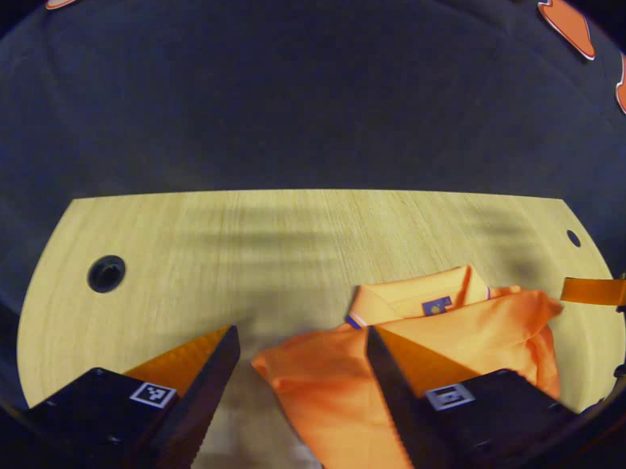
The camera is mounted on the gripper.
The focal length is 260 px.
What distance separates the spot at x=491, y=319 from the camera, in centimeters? 23
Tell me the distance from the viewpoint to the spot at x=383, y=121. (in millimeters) 248
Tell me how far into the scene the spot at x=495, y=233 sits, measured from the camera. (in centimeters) 34
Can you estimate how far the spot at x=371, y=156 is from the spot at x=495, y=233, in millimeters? 256
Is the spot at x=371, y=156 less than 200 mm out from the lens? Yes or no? no
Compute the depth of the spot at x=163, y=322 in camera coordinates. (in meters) 0.21
